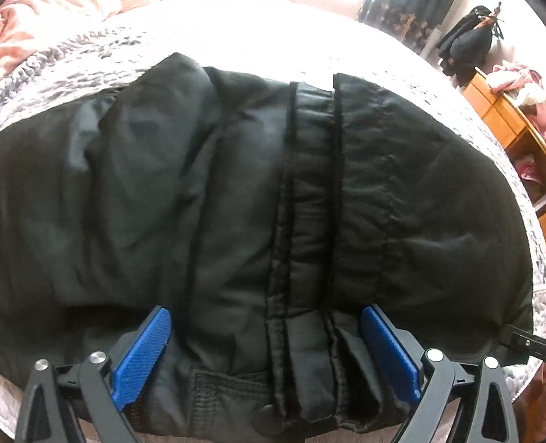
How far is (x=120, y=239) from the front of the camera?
9.6 cm

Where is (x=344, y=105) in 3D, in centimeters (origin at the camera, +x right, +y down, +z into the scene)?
(3.9, -6.3, 11.2)

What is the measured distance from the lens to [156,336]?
83mm

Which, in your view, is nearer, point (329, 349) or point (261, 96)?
point (329, 349)

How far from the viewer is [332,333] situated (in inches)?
3.78

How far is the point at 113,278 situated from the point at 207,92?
12.2 centimetres

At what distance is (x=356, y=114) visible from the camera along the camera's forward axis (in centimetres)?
11.1

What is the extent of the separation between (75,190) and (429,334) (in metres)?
0.203

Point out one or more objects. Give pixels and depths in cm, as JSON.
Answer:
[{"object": "black pants", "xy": [228, 209], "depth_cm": 11.7}, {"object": "bunched waistband", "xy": [304, 346], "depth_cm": 9.4}]

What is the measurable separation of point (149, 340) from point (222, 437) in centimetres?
6.0

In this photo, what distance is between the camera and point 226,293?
0.107 m

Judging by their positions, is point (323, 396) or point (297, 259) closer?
point (323, 396)

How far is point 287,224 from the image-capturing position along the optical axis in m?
0.116

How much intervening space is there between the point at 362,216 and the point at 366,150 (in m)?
0.035

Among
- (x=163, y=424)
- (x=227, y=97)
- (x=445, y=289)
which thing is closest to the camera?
(x=163, y=424)

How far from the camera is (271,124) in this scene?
0.429 feet

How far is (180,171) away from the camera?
12.0 cm

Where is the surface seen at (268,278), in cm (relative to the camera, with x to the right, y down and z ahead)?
(-0.2, 2.8, 11.3)
